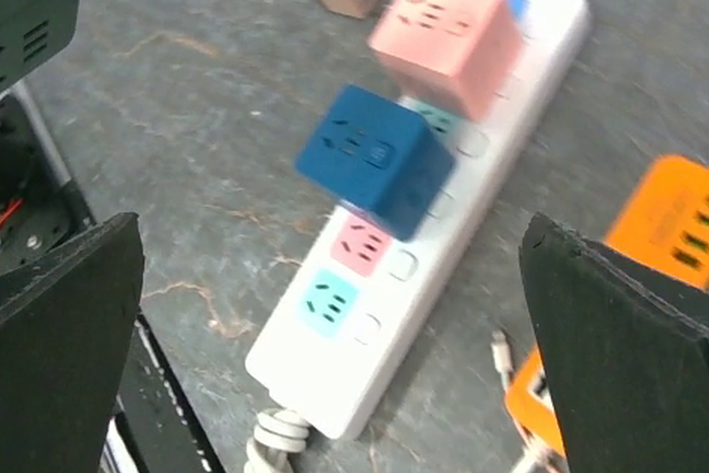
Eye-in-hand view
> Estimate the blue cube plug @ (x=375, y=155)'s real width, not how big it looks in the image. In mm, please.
78 millimeters
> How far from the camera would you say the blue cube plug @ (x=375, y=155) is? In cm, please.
34.1 centimeters
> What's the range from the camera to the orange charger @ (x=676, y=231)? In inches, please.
12.7 inches
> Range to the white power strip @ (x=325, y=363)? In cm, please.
37.6 centimeters
